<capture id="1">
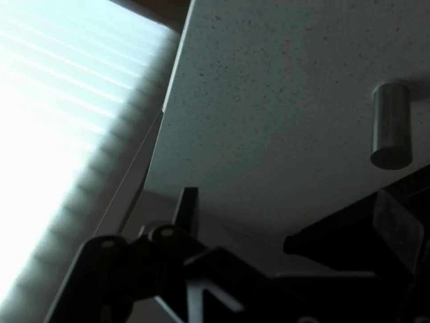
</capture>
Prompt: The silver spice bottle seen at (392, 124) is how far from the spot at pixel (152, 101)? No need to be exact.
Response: 71 cm

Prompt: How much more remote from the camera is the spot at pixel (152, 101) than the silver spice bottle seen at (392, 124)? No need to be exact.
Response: 62 cm

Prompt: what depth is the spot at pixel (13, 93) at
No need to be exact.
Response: 79 cm

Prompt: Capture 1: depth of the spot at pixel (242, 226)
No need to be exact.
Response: 69 cm

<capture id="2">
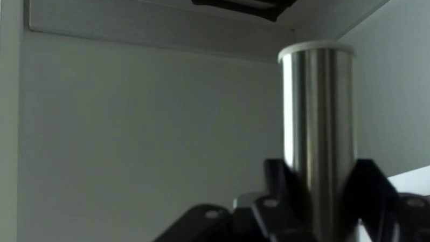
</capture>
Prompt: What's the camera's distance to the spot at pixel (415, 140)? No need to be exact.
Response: 71 cm

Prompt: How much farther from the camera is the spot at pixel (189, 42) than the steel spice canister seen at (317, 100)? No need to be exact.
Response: 76 cm

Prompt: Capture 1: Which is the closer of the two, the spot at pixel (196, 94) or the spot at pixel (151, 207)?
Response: the spot at pixel (196, 94)

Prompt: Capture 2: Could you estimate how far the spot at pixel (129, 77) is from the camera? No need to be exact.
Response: 84 cm

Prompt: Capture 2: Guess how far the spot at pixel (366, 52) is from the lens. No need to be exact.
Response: 83 cm

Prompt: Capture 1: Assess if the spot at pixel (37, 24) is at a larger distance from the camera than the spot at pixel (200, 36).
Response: yes

